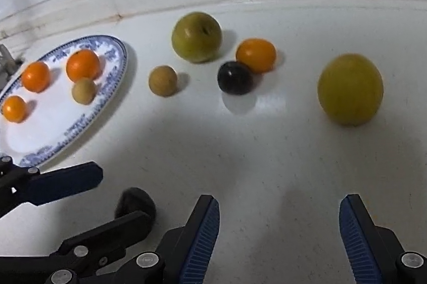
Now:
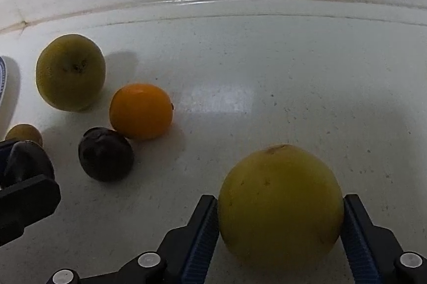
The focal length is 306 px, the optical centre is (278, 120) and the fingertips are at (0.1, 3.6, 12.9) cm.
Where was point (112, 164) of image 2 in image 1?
[239, 83]
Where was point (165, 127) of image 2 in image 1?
[271, 65]
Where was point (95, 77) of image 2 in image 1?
[217, 39]
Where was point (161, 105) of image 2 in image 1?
[270, 49]
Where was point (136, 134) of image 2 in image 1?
[252, 67]
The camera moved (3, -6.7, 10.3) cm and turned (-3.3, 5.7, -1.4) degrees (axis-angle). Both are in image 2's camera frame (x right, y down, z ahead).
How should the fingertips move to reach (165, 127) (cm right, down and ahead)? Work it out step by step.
Match in image 1: (271, 65)
Lens distortion: small
Without the rotation = (271, 65) rotated by (3.3, -5.7, 1.4) degrees = (242, 46)
Parallax in y = 46 - 127 = -81 px
Pixels from centre = 46 - 120 = -74 px
Depth = (focal length * move down - pixels from centre * move ahead) / parallax = (306 * (-6.7) - (-74) * 10.3) / (-81) = (-2050.2 - (-762.2)) / (-81) = -1288 / (-81) = 15.9 cm
Right of the camera ≈ -6.2 cm
Down from the camera ≈ 0.4 cm
From the fingertips = (right, down, depth) - fingertips = (-6.2, 0.4, 15.9) - (0.1, 3.6, 12.9) = (-6.3, -3.2, 3.0) cm
Would the fingertips close on that exact spot? no
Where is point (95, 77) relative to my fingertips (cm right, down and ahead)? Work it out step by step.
Match in image 1: (217, 39)
Lens distortion: too large to triangulate
Estimated depth ≈ 16.1 cm
Right of the camera ≈ -11.1 cm
Down from the camera ≈ -2.6 cm
From the fingertips = (right, down, depth) - fingertips = (-11.1, -2.6, 16.1) - (0.1, 3.6, 12.9) = (-11.2, -6.2, 3.2) cm
Would the fingertips close on that exact spot? no
